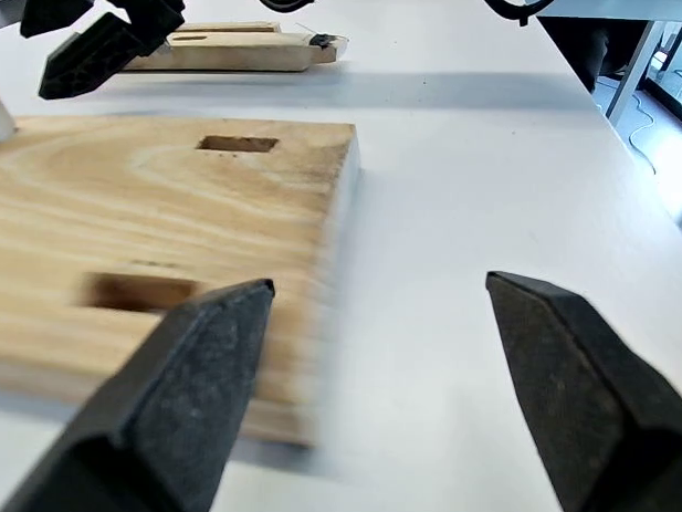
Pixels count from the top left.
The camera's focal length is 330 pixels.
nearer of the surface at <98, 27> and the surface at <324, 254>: The surface at <324, 254>.
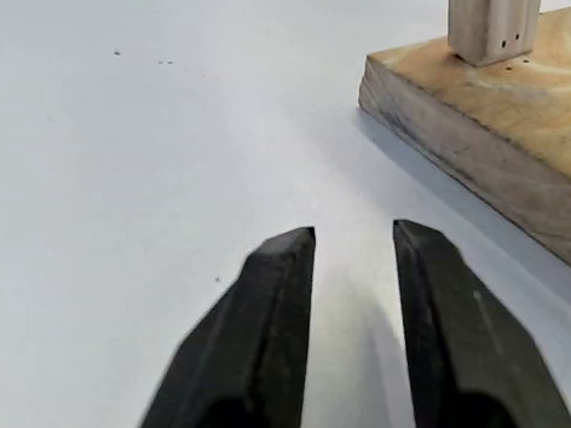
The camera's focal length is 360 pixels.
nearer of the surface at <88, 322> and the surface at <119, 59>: The surface at <88, 322>.
